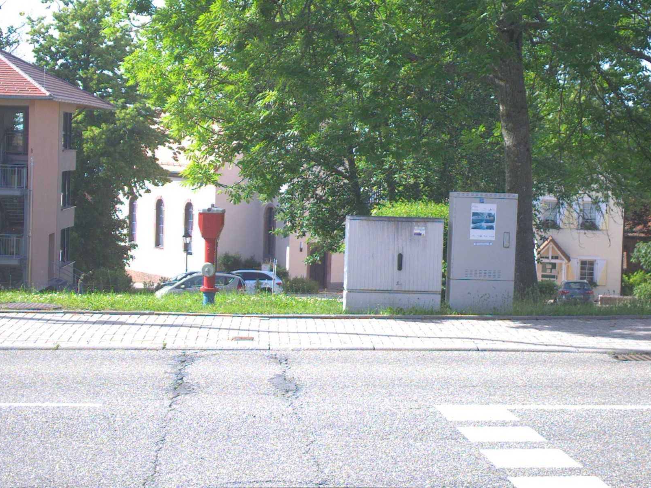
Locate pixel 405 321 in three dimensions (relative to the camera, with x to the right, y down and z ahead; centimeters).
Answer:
(88, 86, 1551)

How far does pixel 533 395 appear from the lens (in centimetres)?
1086

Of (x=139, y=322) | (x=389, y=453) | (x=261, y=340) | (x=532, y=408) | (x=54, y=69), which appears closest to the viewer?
(x=389, y=453)

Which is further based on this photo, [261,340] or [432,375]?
[261,340]

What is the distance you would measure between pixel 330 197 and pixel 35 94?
3645cm

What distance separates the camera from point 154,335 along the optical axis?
1405 centimetres

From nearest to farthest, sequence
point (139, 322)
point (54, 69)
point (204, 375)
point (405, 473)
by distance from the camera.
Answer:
point (405, 473), point (204, 375), point (139, 322), point (54, 69)

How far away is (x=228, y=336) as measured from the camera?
46.3 feet

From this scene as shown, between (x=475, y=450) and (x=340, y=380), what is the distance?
3.03 meters

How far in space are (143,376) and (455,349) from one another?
3.45m

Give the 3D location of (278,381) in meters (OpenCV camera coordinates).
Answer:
(-0.38, 1.11, 11.35)

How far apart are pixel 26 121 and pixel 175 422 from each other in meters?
61.1

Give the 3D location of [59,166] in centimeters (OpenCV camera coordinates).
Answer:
(-1253, -362, 6548)

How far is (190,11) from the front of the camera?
19.4 m

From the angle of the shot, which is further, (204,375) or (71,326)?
(71,326)

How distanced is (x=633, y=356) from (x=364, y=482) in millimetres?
6639

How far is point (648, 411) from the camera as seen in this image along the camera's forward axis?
1022 centimetres

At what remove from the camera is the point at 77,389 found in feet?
35.1

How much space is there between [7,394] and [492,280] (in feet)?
23.5

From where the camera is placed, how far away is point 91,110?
78241 millimetres

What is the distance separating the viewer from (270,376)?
1164 centimetres

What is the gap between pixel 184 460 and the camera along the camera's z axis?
8.06 meters
